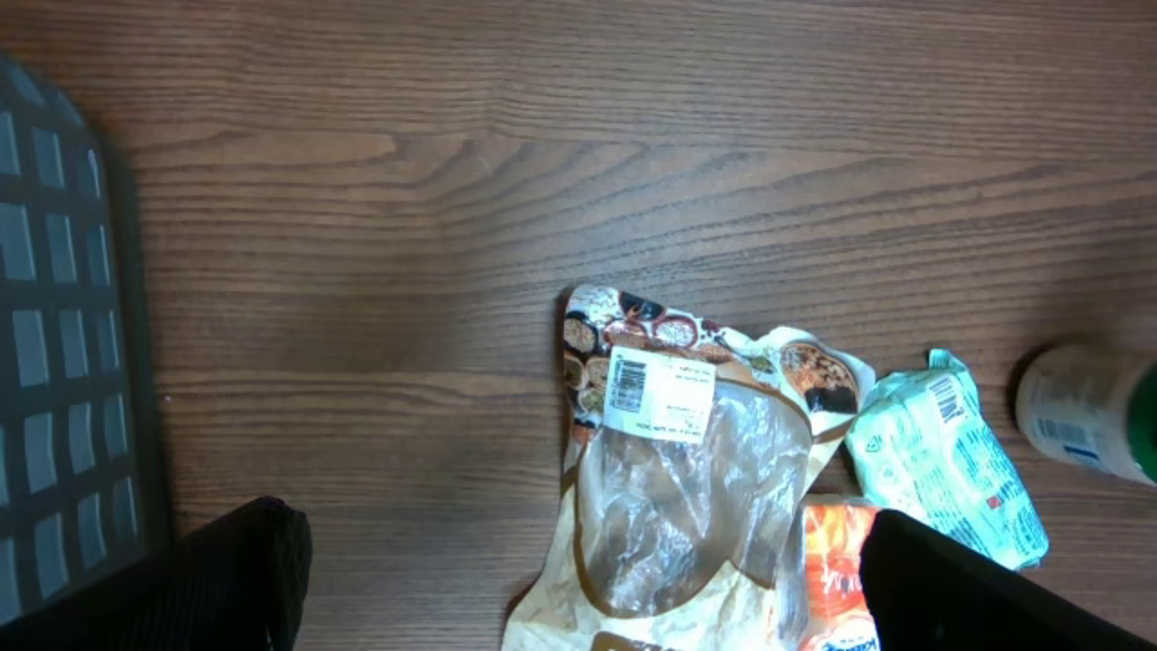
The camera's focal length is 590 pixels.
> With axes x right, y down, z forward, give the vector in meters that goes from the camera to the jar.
(0.255, 0.032, 0.293)
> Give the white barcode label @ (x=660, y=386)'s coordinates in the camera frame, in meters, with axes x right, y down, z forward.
(0.036, 0.027, 0.270)
